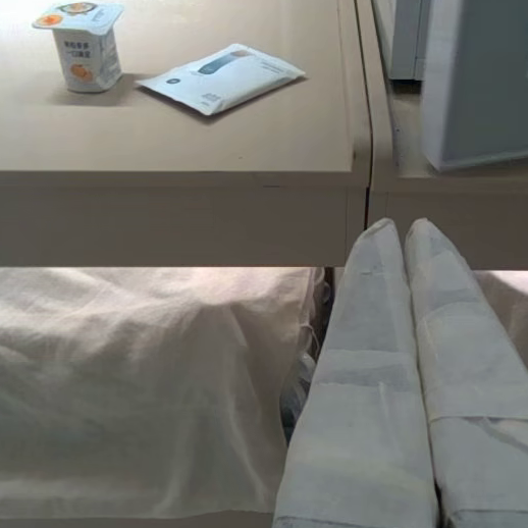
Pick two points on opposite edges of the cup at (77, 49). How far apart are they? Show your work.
Physical size ≈ 7.6 cm
Endpoints: (77, 93), (78, 2)
Size in the image = √((78 - 77)² + (93 - 2)²) = 91 px
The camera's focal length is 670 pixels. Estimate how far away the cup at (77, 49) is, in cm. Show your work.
Distance from the camera = focal length × physical size / size in the image = 670 × 7.6 / 91 = 56.0 cm
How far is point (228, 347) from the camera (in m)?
0.787
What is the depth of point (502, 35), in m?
0.447
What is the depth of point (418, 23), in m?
0.554
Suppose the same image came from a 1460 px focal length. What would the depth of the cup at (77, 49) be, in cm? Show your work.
Distance from the camera = focal length × physical size / size in the image = 1460 × 7.6 / 91 = 121.9 cm
